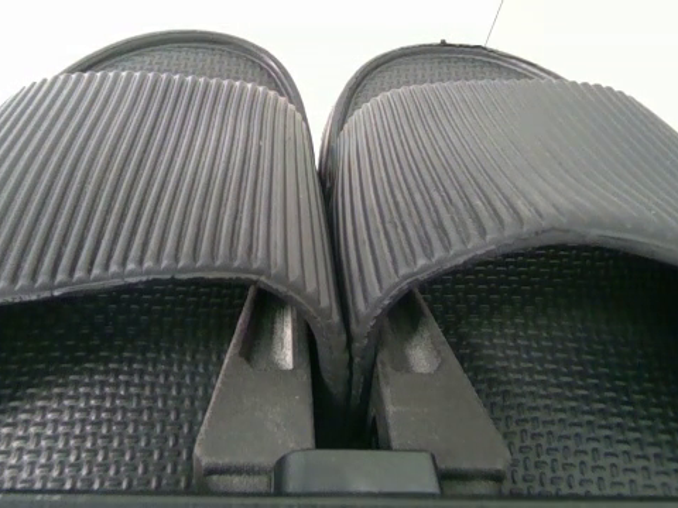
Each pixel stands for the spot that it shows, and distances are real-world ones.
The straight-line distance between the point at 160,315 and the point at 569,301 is 8.9 centimeters.
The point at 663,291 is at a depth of 10.8 centimeters.
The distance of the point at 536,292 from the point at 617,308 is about 1.7 centimeters.
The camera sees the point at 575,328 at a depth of 10.4 centimeters.
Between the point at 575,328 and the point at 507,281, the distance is 1.7 centimeters.
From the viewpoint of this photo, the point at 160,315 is 9.3 centimeters away.
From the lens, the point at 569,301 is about 10.7 centimeters away.
